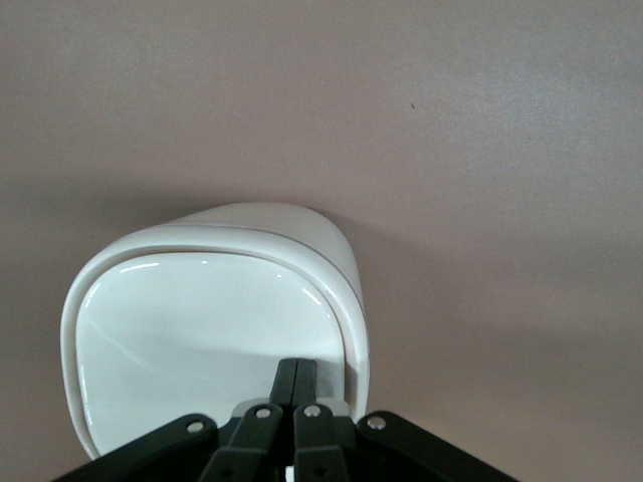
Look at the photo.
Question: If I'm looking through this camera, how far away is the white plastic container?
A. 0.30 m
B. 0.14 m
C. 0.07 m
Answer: B

